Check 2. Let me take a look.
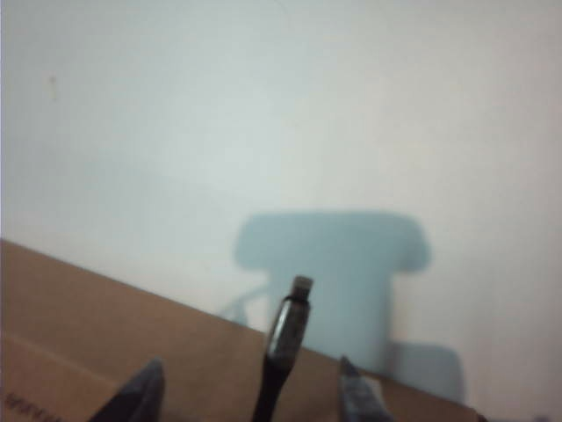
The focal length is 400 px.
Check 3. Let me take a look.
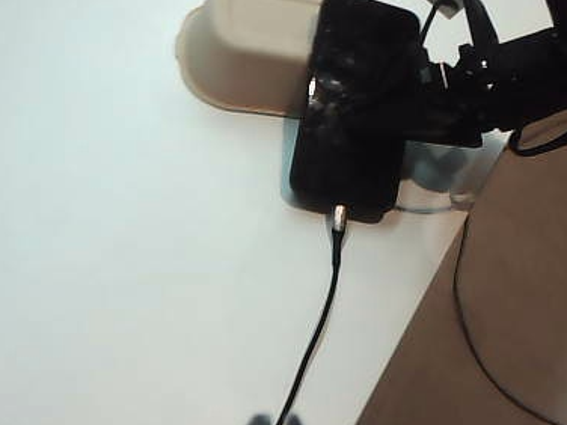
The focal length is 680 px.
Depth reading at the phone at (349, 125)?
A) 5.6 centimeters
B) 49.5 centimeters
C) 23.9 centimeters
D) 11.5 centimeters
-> B
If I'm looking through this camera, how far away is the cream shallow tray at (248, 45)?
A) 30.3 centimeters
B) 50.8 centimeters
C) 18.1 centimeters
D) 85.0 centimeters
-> B
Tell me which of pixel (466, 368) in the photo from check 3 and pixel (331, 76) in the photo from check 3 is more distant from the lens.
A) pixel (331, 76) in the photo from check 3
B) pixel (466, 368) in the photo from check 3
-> B
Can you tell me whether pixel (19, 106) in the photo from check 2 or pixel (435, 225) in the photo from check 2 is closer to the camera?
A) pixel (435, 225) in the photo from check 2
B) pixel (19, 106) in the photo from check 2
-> A
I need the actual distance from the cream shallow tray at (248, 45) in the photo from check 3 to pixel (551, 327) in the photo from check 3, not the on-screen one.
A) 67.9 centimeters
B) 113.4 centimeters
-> B
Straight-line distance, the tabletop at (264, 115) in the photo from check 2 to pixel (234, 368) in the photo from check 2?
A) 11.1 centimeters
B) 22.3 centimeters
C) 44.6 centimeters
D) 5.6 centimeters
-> A
